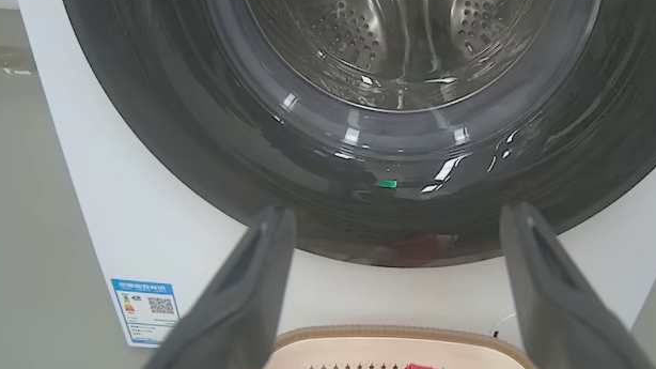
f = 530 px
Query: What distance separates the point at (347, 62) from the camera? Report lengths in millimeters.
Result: 441 mm
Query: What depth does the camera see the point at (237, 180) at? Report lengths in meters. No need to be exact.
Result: 0.45 m
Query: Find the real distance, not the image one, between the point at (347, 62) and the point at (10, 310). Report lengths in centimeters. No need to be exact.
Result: 59 cm
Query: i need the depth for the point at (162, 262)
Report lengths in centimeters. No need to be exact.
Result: 57 cm
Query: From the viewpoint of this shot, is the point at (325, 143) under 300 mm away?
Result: Nope
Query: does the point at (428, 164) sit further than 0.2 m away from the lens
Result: Yep
